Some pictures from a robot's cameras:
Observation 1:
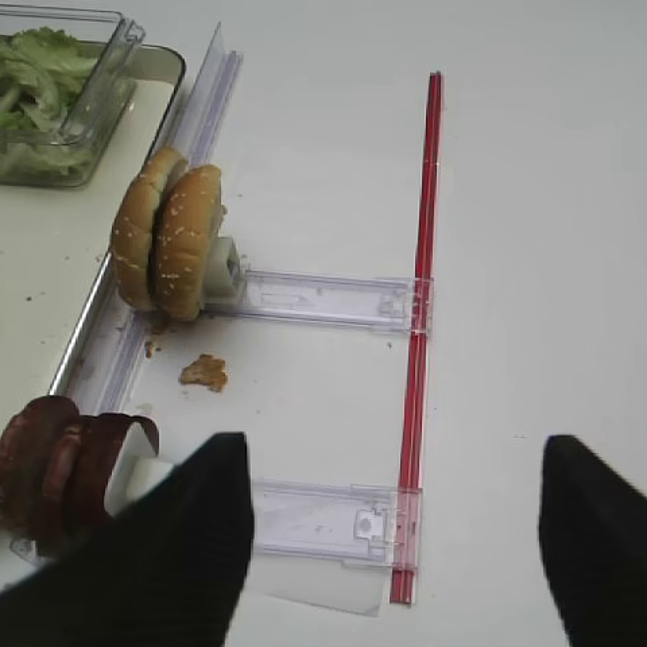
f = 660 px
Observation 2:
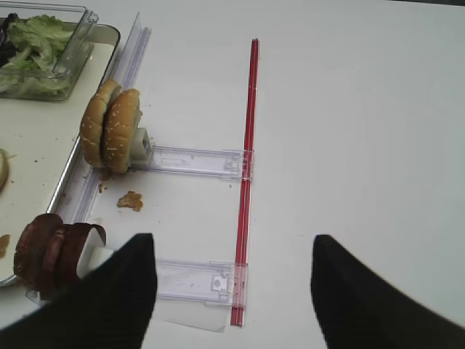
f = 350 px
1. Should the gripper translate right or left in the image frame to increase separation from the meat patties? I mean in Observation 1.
Right.
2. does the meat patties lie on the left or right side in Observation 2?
Left.
